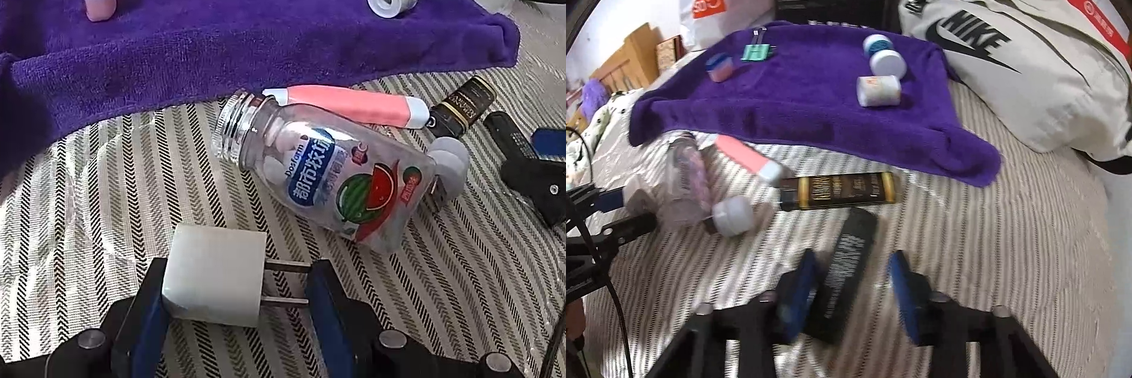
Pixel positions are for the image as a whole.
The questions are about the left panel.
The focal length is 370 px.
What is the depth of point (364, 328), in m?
0.08
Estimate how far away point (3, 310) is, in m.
0.11
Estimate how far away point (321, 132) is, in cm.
12.5
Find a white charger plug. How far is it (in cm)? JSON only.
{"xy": [217, 284], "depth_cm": 10.0}
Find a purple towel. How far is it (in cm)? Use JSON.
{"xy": [246, 27], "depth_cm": 15.3}
